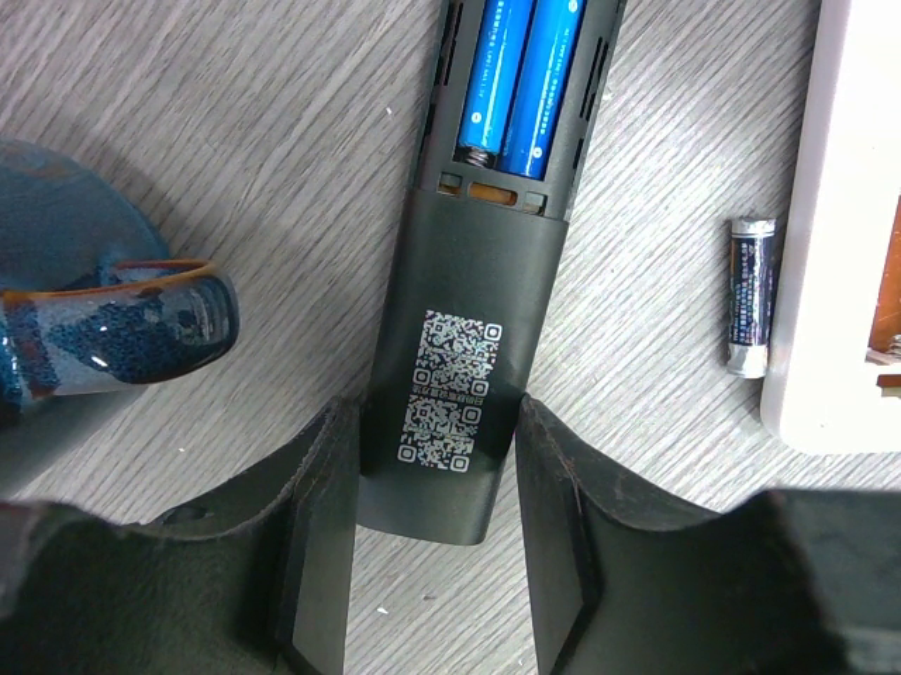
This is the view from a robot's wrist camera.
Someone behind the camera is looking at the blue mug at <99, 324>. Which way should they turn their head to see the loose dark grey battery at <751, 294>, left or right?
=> Right.
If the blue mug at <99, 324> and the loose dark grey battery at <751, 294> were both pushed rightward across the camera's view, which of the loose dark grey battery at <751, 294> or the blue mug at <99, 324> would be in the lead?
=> The loose dark grey battery.
